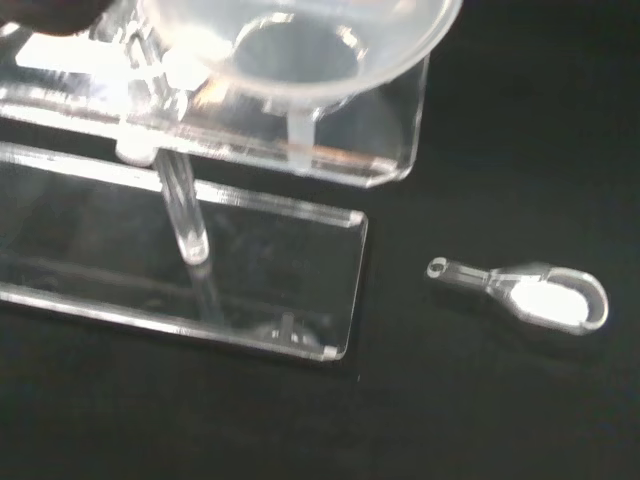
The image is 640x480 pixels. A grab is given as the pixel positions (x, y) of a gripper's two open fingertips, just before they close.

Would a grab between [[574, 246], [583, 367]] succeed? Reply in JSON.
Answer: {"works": true}

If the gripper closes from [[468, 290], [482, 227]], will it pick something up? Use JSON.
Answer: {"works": false, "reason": "slips"}

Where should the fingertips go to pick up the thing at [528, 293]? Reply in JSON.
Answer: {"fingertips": [[535, 326], [540, 258]]}

